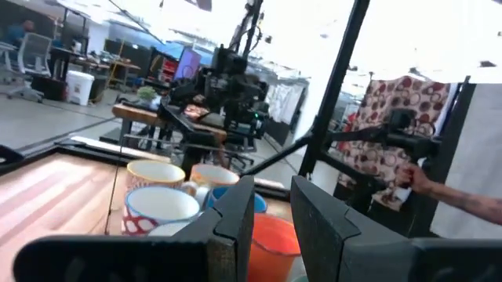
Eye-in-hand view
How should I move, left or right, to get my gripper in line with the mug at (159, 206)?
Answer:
left
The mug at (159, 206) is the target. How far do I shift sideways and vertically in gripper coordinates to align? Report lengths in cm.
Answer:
left: 12.0, down: 11.6
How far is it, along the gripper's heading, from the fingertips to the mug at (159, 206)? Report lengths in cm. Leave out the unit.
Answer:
15.7
